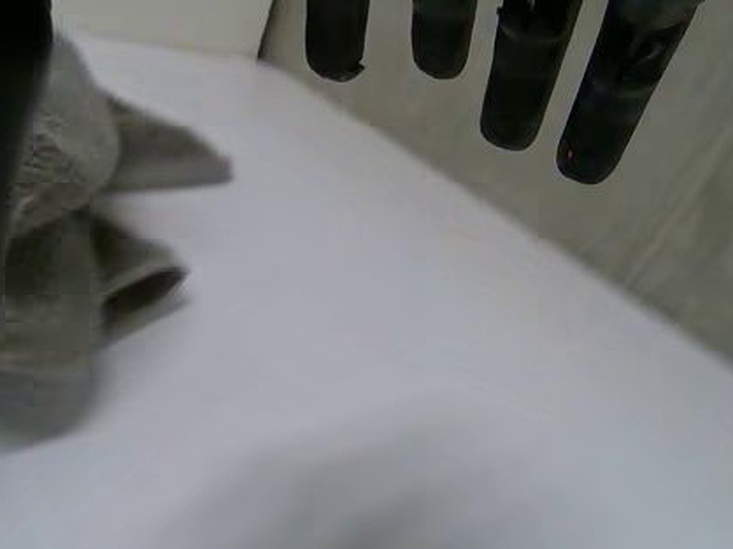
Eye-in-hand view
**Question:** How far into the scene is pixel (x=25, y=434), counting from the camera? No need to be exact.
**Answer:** 0.27 meters

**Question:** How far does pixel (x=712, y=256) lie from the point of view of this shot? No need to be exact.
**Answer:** 0.58 meters

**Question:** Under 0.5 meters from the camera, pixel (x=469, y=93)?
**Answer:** no

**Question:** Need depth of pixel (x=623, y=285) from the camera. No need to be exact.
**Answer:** 0.63 meters

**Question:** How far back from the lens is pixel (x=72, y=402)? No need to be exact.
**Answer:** 0.29 meters

